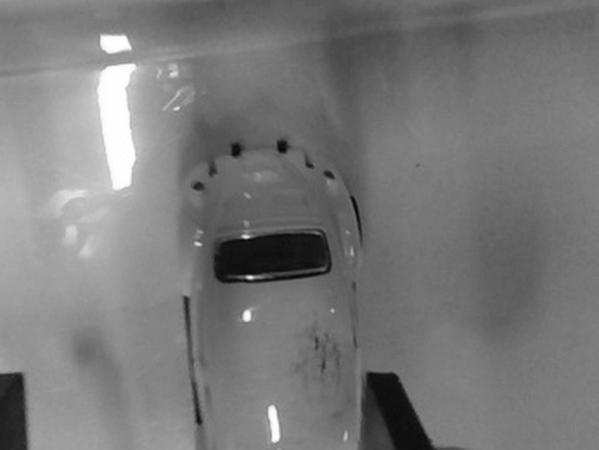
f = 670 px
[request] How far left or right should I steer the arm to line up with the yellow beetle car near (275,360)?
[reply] 18 millimeters right
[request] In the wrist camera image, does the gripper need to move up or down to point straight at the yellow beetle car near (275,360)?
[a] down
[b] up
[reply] b
